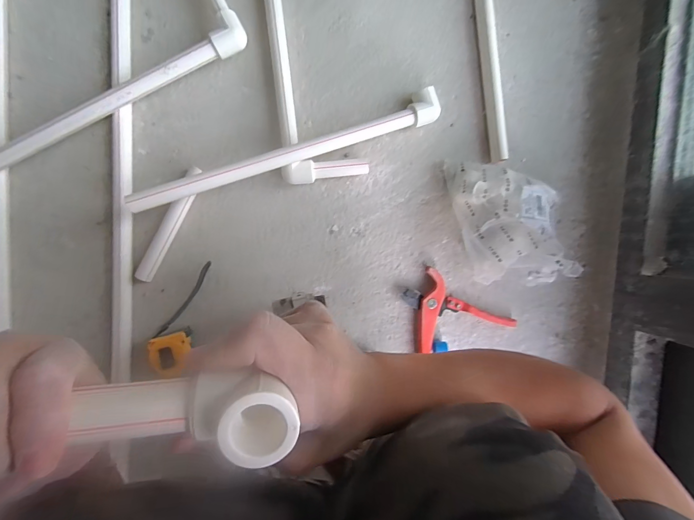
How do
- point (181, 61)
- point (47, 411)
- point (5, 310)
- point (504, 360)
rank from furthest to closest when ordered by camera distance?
point (5, 310) → point (181, 61) → point (504, 360) → point (47, 411)

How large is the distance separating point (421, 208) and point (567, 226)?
0.26m

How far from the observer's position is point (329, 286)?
0.55 metres

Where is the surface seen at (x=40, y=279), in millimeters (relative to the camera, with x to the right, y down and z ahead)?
(-498, 31, 527)

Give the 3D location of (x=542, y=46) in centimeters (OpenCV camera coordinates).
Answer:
(33.4, -36.5, 55.5)

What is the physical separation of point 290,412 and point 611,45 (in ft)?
2.47

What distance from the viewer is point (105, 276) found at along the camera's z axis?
533 mm

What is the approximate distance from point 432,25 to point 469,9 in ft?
0.21

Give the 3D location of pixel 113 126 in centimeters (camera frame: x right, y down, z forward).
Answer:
(-35.4, -20.2, 49.2)

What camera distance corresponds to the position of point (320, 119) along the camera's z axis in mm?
532

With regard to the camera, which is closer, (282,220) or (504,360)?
(504,360)

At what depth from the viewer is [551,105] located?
0.56m

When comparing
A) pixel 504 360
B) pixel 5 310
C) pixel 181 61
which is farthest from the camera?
pixel 5 310

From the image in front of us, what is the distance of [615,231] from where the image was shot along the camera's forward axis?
545 millimetres

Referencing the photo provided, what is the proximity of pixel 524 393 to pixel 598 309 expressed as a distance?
0.43 metres

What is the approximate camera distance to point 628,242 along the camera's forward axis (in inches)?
20.50

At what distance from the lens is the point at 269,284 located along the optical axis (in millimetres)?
545

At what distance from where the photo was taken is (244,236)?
1.762 feet

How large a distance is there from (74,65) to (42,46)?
0.05m

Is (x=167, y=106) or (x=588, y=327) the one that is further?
(x=588, y=327)

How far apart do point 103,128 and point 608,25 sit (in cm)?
85.6

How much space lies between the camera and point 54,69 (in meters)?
0.51

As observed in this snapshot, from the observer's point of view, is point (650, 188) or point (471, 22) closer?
point (650, 188)
